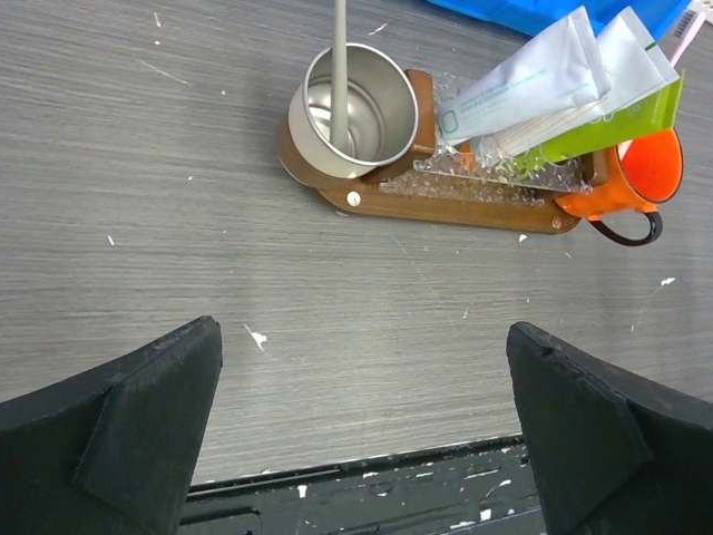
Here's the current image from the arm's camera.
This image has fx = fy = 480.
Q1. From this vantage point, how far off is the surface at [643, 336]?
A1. Approximately 21.4 inches.

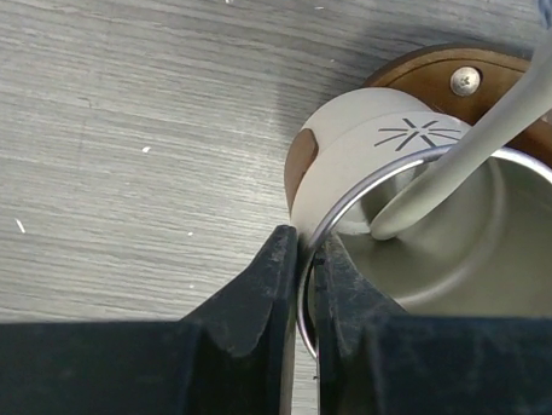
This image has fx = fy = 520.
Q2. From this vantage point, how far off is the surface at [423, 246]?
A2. Approximately 6.9 inches.

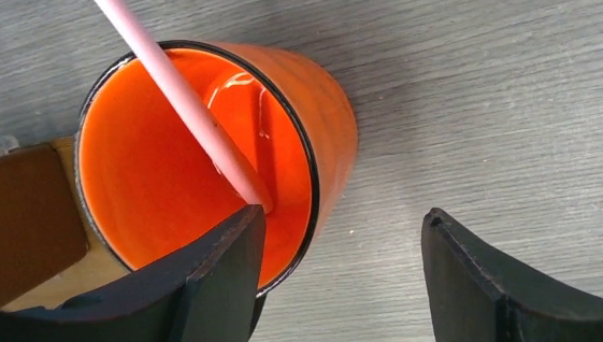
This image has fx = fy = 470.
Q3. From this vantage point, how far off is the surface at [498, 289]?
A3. Approximately 3.1 inches.

